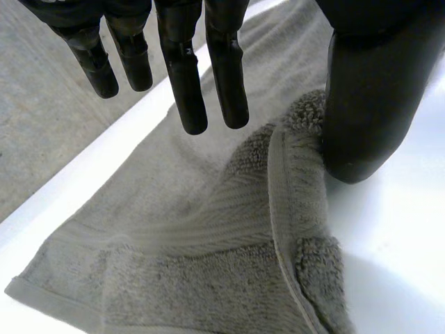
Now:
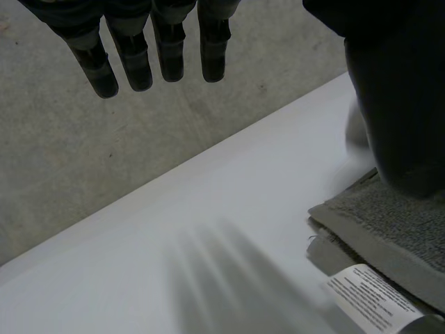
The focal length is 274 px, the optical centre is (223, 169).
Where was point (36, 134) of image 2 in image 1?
out of view
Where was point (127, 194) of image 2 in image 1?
[36, 191]
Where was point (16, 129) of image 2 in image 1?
out of view
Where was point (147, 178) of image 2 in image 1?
[53, 169]
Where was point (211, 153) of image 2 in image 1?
[115, 127]
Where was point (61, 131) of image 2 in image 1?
out of view
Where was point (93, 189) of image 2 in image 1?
out of view
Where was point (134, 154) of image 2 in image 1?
[30, 147]
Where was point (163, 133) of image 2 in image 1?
[57, 118]
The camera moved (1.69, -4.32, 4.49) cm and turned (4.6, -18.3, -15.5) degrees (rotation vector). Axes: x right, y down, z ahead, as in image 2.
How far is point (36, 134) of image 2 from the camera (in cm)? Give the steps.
Same point in image 1: out of view, so can't triangulate
Estimated depth ≈ 56.8 cm
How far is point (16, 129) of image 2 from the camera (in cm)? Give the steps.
Same point in image 1: out of view, so can't triangulate
Estimated depth ≈ 55.4 cm
